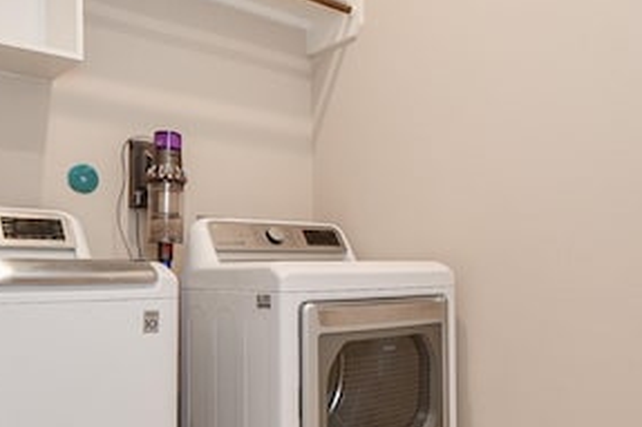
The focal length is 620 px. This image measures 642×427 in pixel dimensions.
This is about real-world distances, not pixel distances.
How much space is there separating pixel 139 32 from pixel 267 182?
657mm

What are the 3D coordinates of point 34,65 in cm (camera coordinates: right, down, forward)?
(-77, -39, 181)

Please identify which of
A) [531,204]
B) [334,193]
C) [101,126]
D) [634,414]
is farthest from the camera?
[334,193]

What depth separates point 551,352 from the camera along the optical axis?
1628 millimetres

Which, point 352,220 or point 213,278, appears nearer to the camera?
point 213,278

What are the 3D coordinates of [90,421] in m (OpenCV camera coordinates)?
(-0.42, 0.39, 1.17)

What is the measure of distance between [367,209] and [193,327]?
30.6 inches

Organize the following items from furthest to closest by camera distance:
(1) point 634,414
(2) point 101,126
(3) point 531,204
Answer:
(2) point 101,126 → (3) point 531,204 → (1) point 634,414

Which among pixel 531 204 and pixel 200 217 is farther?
pixel 200 217

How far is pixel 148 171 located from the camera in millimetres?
2003

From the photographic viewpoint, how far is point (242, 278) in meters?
1.58

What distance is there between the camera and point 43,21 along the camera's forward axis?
1893mm

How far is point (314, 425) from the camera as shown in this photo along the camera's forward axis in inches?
56.2

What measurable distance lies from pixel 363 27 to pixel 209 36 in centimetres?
55

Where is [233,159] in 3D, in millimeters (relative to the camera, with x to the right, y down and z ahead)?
(-304, -185, 2303)

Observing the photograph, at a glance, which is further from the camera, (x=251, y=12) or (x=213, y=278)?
(x=251, y=12)

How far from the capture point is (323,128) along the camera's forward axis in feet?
8.11

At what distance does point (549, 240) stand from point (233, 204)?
44.5 inches

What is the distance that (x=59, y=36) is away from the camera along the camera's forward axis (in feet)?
5.85

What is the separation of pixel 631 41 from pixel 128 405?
1.43 metres

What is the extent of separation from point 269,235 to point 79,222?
0.56 meters

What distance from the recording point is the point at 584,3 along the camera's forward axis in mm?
1618

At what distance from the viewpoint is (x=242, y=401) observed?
1.54 m
